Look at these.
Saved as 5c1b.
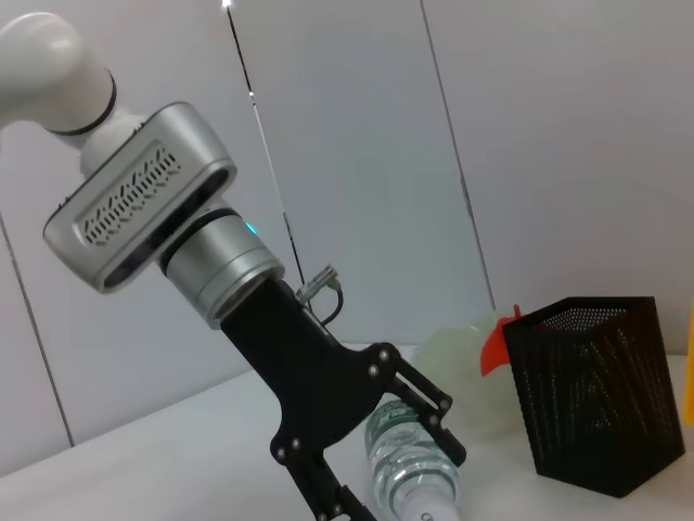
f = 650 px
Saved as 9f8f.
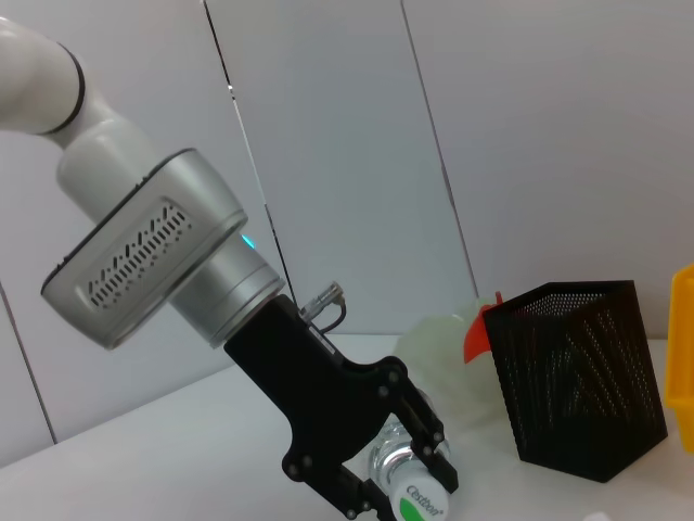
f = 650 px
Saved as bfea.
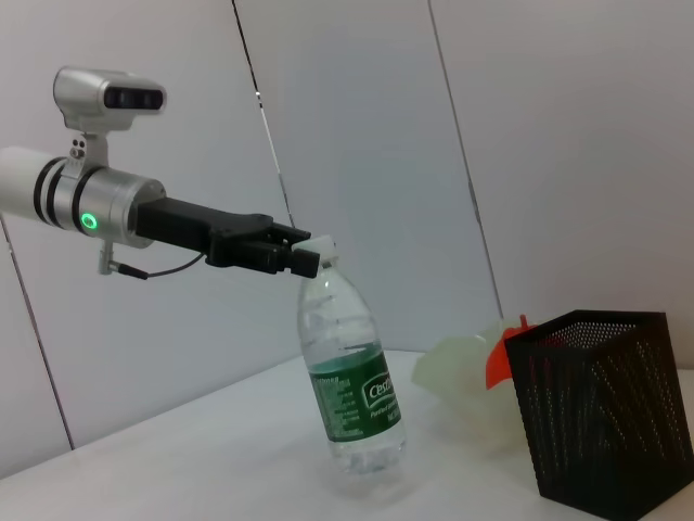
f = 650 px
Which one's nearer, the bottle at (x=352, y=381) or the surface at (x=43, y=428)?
The bottle at (x=352, y=381) is closer to the camera.
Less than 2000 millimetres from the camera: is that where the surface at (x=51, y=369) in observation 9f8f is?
Yes.
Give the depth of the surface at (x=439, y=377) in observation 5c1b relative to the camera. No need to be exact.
The camera is 639 millimetres from the surface at (x=439, y=377) in observation 5c1b.
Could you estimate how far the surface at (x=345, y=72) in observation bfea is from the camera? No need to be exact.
Estimated at 867 millimetres.
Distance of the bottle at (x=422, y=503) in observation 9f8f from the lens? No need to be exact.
About 379 millimetres from the camera.
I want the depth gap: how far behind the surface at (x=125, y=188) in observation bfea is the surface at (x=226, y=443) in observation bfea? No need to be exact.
Around 224 millimetres deeper.
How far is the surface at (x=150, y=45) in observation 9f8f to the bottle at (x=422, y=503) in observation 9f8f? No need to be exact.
It's about 833 millimetres.
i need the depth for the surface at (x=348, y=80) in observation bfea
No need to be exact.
It's 865 millimetres away.
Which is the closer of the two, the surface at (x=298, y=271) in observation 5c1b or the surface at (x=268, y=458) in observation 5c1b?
The surface at (x=268, y=458) in observation 5c1b is nearer.
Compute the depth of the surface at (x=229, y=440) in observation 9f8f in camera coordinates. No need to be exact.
It's roughly 685 millimetres from the lens.
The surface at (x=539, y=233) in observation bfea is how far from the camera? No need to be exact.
It's about 690 millimetres away.
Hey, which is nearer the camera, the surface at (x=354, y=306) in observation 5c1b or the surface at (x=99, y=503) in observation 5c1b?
The surface at (x=99, y=503) in observation 5c1b, it seems.
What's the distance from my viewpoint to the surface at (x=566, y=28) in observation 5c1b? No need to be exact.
Its depth is about 617 millimetres.
